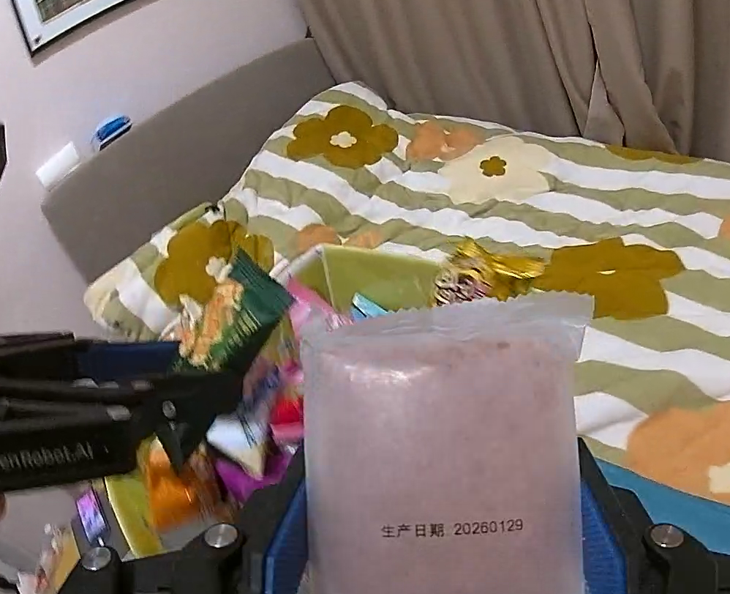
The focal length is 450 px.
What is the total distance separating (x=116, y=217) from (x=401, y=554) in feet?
4.194

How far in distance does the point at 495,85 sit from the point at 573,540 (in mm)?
1444

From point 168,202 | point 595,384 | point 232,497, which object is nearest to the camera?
point 232,497

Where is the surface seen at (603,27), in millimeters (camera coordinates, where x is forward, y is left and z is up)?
(852, -548, 687)

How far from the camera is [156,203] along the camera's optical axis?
1.164 metres

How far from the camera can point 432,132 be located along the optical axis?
124.3cm

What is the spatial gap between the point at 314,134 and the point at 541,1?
2.351 feet

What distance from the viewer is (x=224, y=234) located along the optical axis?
3.420 feet

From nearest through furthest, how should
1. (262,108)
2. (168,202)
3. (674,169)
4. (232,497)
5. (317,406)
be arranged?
(317,406) < (232,497) < (674,169) < (168,202) < (262,108)

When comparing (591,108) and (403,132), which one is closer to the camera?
(591,108)

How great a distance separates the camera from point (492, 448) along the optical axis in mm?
89

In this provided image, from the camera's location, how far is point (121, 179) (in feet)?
3.589

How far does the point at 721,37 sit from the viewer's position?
678 mm

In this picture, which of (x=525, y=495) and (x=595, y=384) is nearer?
(x=525, y=495)

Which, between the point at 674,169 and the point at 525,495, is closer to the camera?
the point at 525,495

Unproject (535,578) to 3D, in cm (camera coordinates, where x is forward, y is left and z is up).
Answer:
(7.6, -3.4, -5.9)

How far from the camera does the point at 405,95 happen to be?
1.449m

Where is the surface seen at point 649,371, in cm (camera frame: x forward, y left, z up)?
(51.6, -38.3, -9.8)

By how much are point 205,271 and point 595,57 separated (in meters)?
1.105

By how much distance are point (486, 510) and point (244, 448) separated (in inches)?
8.37

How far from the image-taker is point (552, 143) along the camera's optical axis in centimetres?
101.4

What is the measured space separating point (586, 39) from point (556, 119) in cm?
29.5

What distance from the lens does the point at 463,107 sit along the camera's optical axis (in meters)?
1.396
